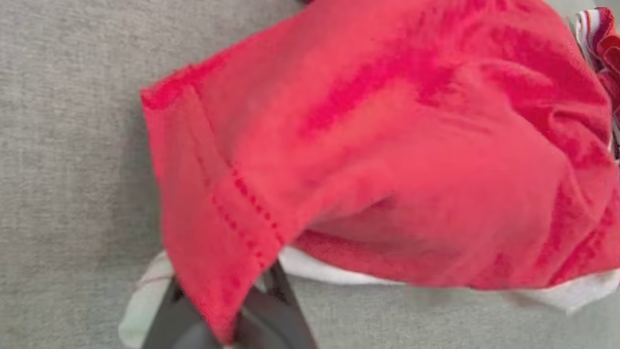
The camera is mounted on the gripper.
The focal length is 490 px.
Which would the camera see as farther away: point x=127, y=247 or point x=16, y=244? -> point x=127, y=247
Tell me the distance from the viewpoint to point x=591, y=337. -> 409 mm
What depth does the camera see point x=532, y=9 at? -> 262 mm
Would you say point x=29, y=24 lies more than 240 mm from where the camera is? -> no
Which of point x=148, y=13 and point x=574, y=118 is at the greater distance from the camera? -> point x=574, y=118
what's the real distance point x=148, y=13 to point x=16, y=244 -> 94 mm
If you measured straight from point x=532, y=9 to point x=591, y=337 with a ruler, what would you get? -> 274 mm
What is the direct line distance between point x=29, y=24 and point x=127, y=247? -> 75 mm
